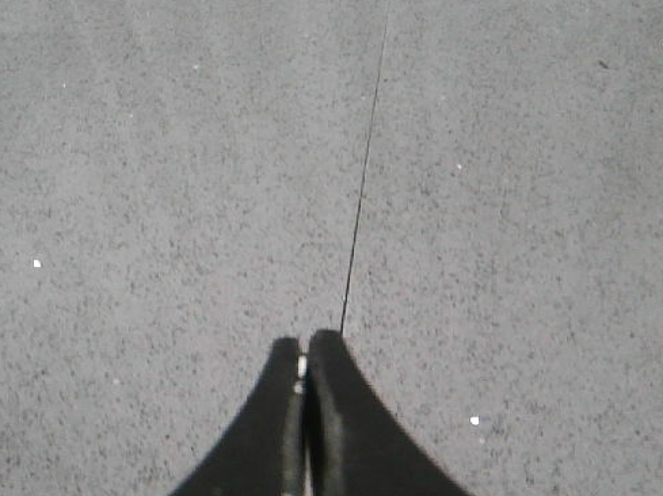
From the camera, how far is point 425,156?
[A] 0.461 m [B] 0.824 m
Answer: A
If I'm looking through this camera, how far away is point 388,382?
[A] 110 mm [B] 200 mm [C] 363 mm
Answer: C
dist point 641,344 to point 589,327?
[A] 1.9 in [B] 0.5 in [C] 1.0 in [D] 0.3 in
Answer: C
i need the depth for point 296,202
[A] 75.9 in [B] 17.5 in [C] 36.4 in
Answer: B
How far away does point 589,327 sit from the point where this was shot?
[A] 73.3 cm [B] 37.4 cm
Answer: B
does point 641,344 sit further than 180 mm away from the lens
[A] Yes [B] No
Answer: A
